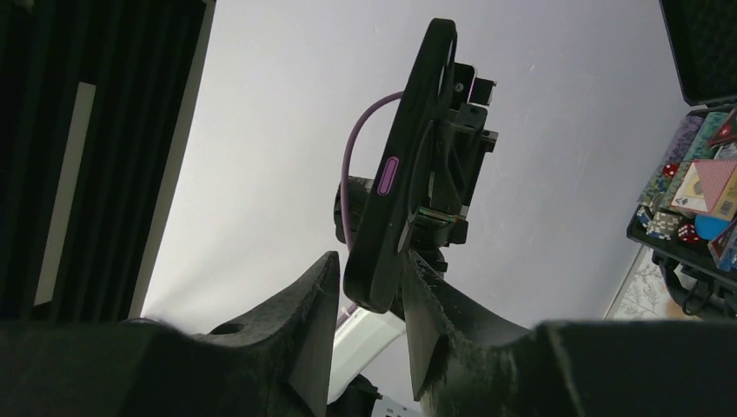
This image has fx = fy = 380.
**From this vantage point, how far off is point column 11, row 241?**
The camera is 1.76m from point column 11, row 241.

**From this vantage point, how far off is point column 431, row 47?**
The camera is 0.18m from point column 431, row 47.

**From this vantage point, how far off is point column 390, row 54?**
The camera is 0.74m from point column 390, row 54.

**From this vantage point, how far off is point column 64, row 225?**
The camera is 2.00m from point column 64, row 225.

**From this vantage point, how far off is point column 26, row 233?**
The camera is 1.84m from point column 26, row 233.

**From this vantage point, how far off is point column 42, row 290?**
The camera is 2.03m from point column 42, row 290.

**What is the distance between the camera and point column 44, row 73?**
Looks like 1.69m.

